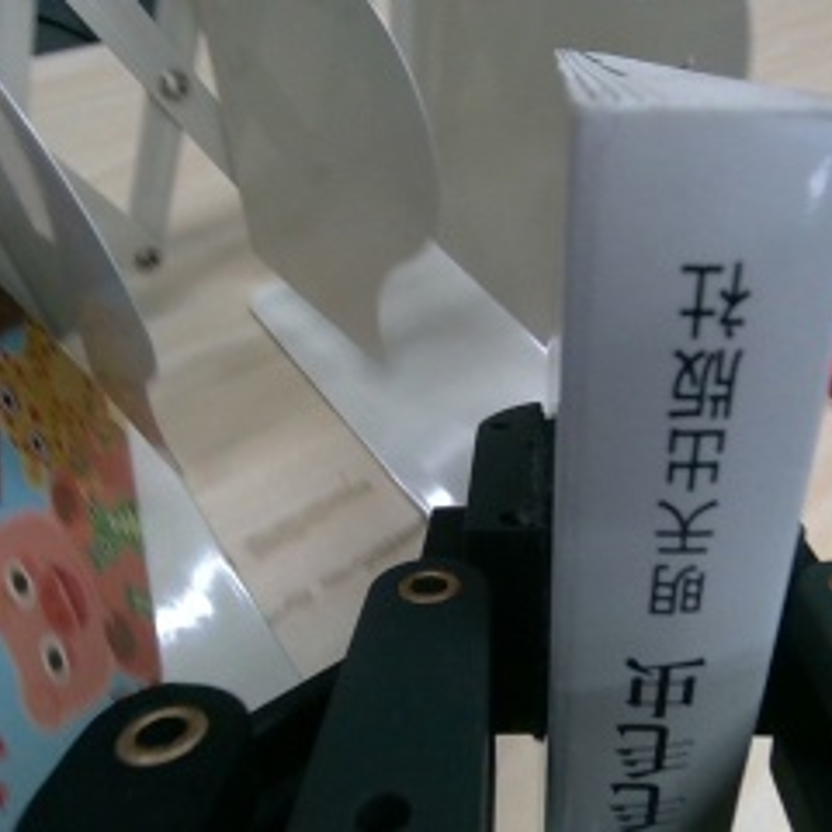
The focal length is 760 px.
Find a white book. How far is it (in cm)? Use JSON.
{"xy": [719, 164], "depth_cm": 4.6}
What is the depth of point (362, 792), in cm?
5.0
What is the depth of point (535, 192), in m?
0.26
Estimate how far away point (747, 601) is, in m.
0.06
